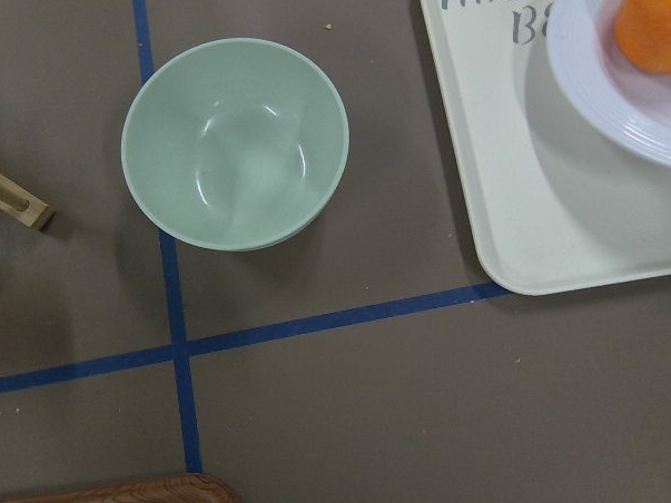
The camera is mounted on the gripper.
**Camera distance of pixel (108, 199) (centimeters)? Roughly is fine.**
36cm

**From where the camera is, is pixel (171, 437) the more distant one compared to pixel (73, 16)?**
no

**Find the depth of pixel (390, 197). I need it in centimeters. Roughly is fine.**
35cm

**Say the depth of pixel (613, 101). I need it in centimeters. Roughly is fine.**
36cm

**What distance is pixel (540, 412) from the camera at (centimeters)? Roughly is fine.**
32cm

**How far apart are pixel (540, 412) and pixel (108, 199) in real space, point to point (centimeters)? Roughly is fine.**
32cm

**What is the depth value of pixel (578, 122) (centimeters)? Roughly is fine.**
36cm

